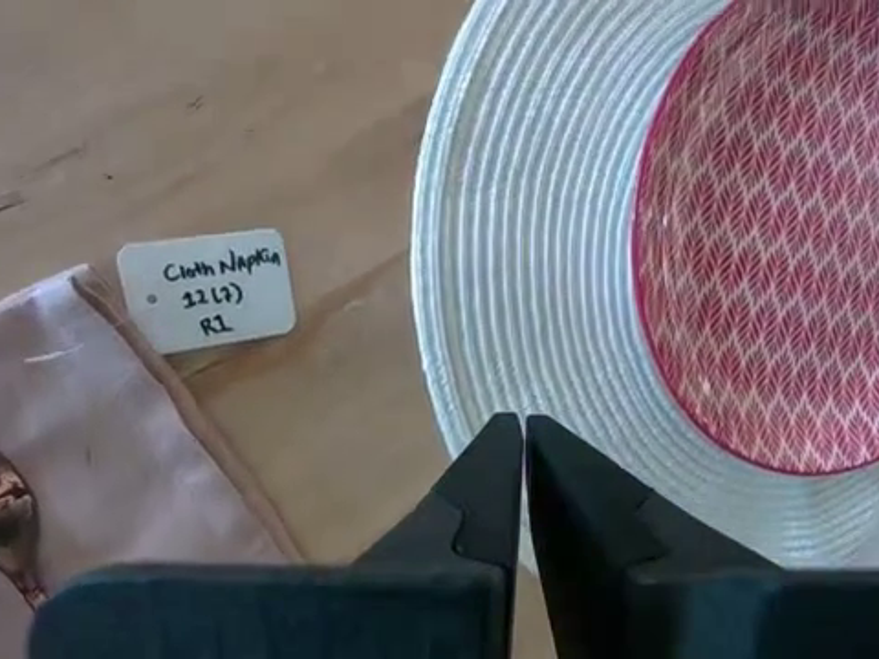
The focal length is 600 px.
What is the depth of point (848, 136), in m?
0.263
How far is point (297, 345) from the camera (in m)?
0.207
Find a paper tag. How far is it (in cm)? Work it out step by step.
Position in the image: (206, 282)
Endpoints: (127, 302), (288, 275)
Apparent size = sqrt((288 - 127)**2 + (302 - 275)**2) = 163 px
True size ~ 5.1 cm
Distance = focal length * true size / apparent size = 600 * 5.1 / 163 = 18.8 cm
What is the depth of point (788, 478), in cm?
28.3
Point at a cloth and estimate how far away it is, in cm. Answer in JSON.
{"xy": [46, 372], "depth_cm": 18.3}
